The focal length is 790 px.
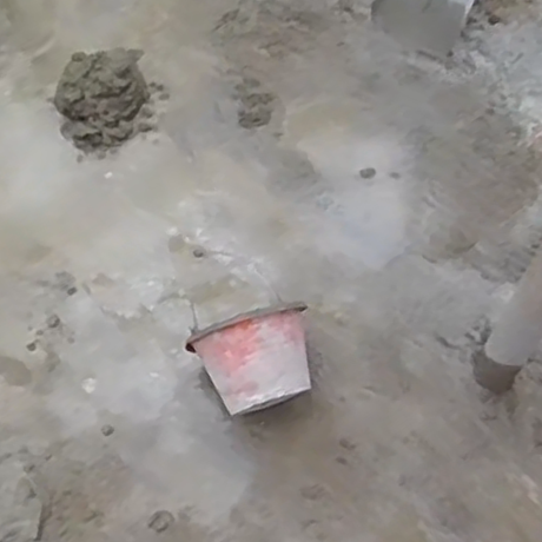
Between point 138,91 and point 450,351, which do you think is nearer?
point 450,351

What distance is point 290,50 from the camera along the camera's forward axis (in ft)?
6.03

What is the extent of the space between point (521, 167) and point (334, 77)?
1.497ft

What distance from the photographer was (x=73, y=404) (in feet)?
4.90

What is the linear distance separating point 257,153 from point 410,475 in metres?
0.75

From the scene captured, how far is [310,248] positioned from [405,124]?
373 mm

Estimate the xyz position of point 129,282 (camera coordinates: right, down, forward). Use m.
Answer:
(-0.287, 0.024, 1.606)

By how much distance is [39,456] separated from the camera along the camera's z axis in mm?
1437

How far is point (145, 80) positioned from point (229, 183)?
33.8cm

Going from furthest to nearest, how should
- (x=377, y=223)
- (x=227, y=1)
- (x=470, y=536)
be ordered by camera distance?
(x=227, y=1)
(x=377, y=223)
(x=470, y=536)

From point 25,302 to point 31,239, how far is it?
0.466 ft

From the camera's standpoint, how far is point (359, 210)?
166.8cm

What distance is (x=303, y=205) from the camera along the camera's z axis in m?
1.67

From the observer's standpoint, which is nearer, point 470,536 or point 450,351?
point 470,536

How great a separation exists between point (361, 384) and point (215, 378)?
0.945 feet

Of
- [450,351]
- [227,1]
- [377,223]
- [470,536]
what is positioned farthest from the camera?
[227,1]

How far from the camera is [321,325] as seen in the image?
1.55 metres

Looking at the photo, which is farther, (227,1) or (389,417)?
(227,1)

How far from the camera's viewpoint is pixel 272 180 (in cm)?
169.9

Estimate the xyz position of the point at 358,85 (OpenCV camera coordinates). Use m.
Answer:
(0.195, -0.410, 1.803)

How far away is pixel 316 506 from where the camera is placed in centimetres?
139.4

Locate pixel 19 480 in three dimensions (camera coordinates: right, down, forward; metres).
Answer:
(-0.454, 0.378, 1.407)

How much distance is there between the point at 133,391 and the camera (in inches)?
59.13
